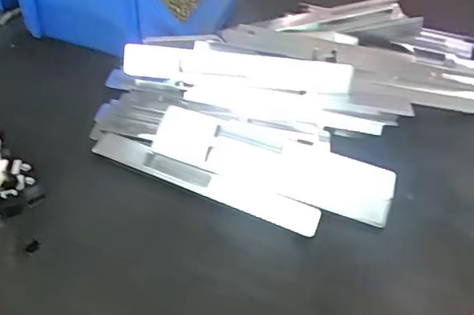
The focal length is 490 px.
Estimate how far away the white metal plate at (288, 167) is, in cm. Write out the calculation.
Endpoints: (159, 123), (391, 203)
True size: about 22.1 cm
Apparent size = sqrt((391 - 159)^2 + (203 - 123)^2) = 245 px
Depth = focal length * true size / apparent size = 490 * 22.1 / 245 = 44.2 cm
